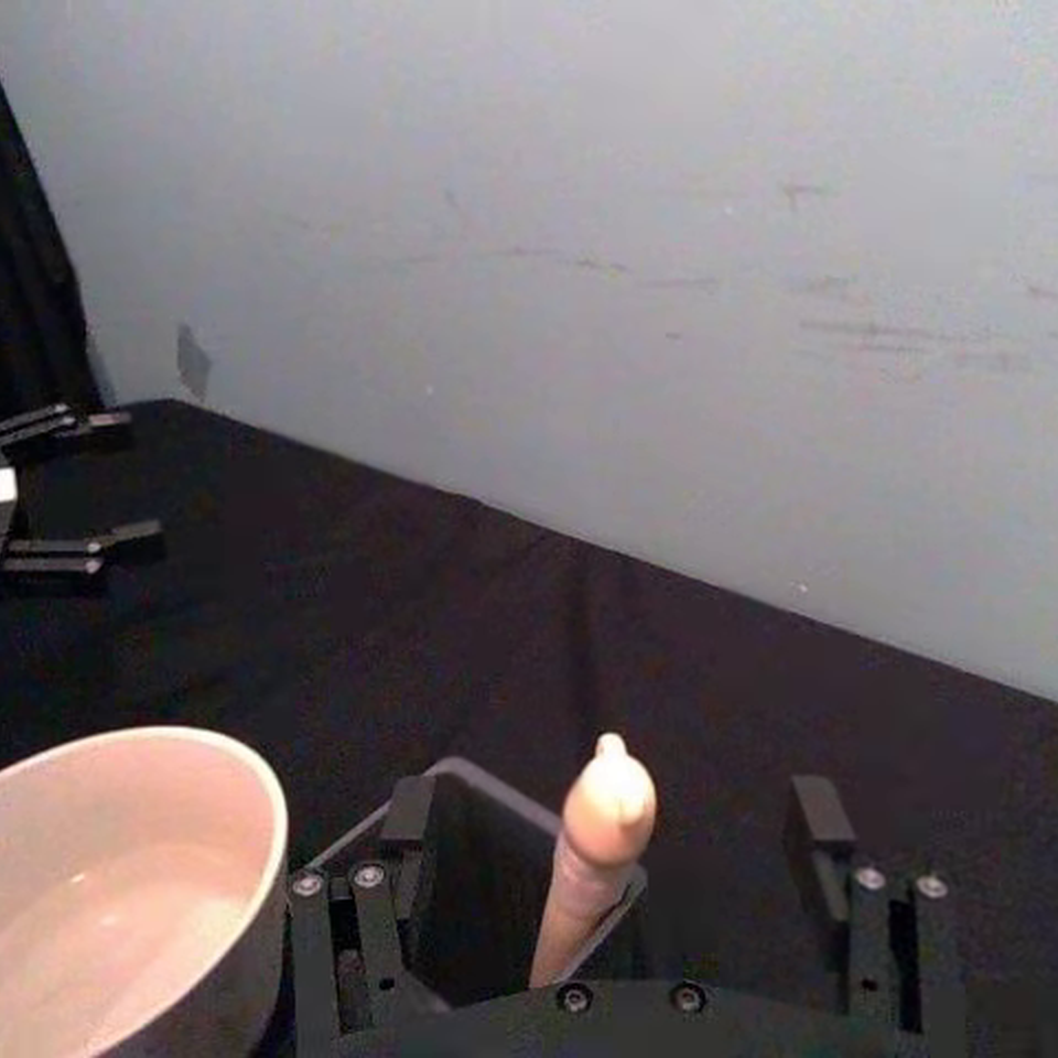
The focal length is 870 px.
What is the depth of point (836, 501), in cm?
43.8
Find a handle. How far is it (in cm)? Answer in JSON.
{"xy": [600, 847], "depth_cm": 16.1}
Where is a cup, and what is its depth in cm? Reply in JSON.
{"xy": [73, 904], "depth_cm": 30.8}
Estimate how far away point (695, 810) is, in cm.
35.6
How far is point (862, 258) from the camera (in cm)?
37.8
